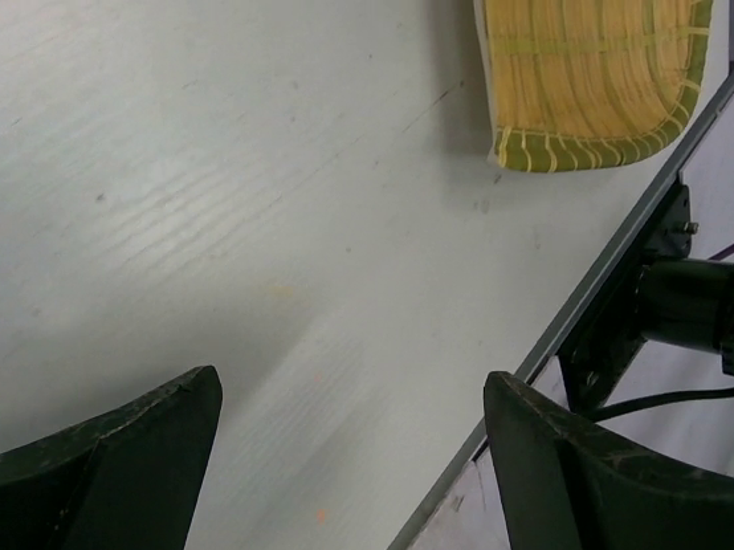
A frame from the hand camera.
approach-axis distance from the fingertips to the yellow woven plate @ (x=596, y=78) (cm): 18.9
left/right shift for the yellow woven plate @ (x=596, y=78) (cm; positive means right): 12.4
